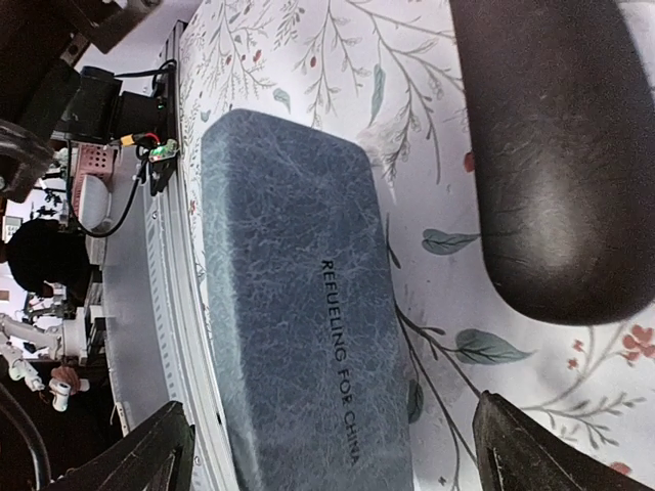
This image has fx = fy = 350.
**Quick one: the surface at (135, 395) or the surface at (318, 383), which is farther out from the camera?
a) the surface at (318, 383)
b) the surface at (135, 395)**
b

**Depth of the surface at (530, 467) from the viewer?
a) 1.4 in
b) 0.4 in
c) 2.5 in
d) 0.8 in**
c

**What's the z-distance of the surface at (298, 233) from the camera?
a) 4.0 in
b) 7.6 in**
a

